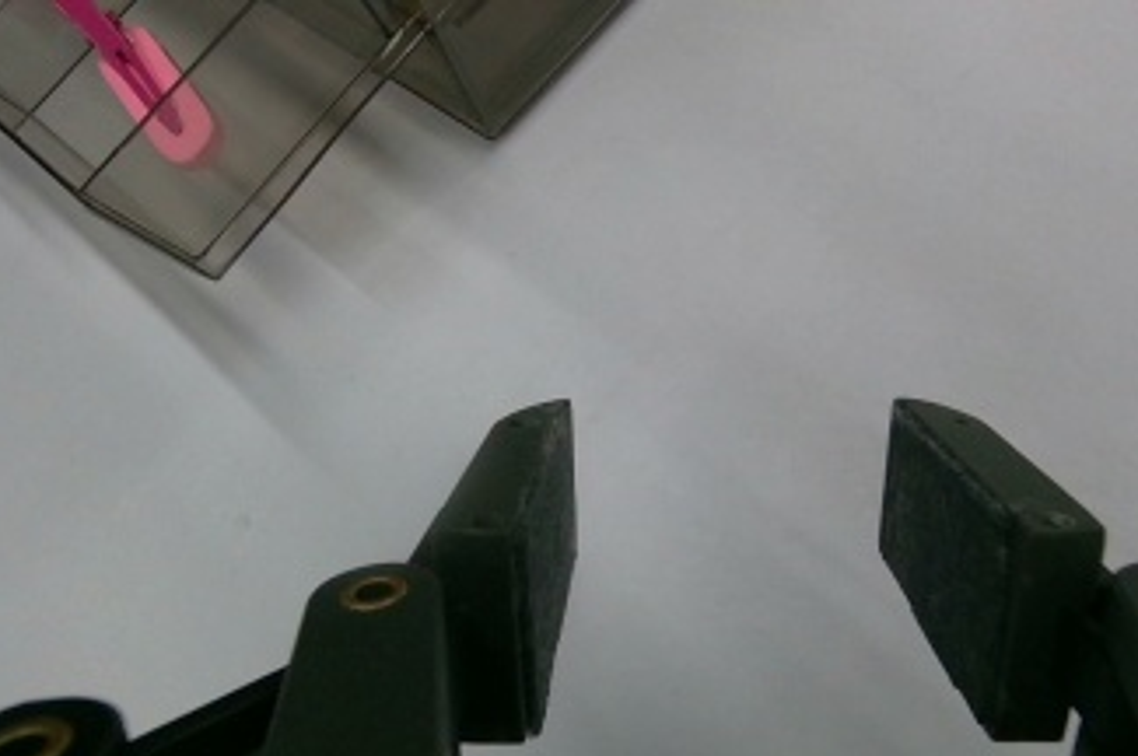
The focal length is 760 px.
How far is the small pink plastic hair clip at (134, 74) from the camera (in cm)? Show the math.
Real span ≈ 1.4 cm
Edges: (112, 92), (162, 54)
Span in pixels = √((162 - 112)² + (92 - 54)²) = 63 px
Distance from the camera = focal length · real span / span in pixels = 760 · 1.4 / 63 = 16.9 cm
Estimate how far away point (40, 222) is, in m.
0.214
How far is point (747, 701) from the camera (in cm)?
14.5
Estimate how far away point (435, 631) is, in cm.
6.3
